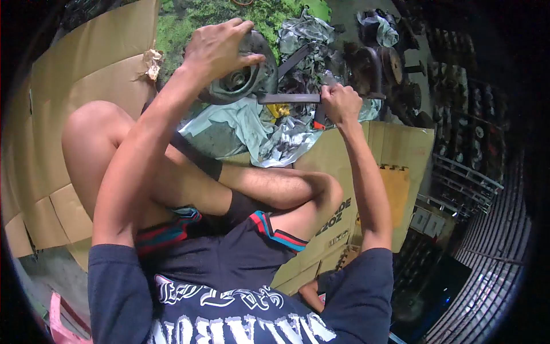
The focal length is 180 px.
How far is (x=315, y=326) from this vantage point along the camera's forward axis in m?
0.199

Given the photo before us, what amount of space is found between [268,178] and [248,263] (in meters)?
0.219

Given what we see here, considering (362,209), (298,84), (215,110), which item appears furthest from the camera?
(298,84)

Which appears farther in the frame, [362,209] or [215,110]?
[215,110]

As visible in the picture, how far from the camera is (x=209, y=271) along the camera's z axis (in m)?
0.326

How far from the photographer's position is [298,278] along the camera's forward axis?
2.851 feet

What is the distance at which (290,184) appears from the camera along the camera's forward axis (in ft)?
1.510

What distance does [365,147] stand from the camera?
1.102 feet

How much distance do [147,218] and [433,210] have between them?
270.9 cm

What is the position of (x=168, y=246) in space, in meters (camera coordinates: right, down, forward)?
(-0.204, 0.142, 0.299)

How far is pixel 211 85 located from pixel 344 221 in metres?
0.917

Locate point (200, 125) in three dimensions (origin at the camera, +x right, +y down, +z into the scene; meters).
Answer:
(-0.171, -0.128, 0.406)

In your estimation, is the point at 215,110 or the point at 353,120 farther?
the point at 215,110

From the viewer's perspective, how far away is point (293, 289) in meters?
0.893

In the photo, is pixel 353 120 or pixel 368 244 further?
pixel 353 120

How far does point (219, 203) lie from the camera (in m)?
0.393

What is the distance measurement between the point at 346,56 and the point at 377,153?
488 millimetres

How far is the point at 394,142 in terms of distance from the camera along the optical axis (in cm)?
70.5

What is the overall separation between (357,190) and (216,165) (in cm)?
33.2

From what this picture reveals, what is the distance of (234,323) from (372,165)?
0.381m

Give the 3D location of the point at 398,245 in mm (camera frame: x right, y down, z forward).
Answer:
(875, 465, 883)

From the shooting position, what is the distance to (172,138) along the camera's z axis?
329 mm

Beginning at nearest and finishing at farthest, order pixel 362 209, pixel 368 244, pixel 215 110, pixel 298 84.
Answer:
pixel 368 244, pixel 362 209, pixel 215 110, pixel 298 84
